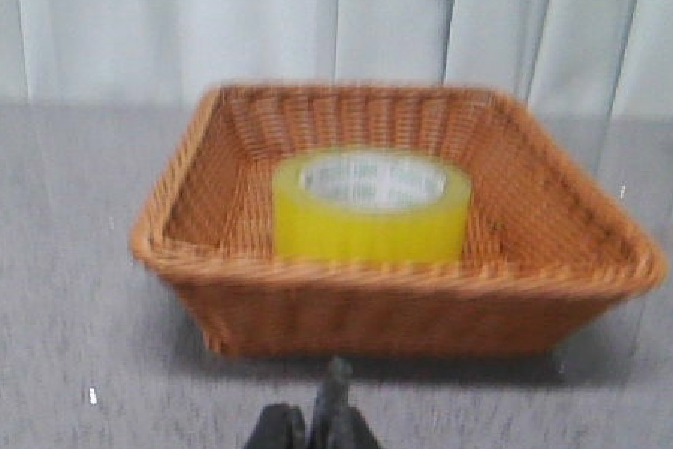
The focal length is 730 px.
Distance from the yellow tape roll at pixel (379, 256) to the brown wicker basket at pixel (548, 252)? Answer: 11.0 centimeters
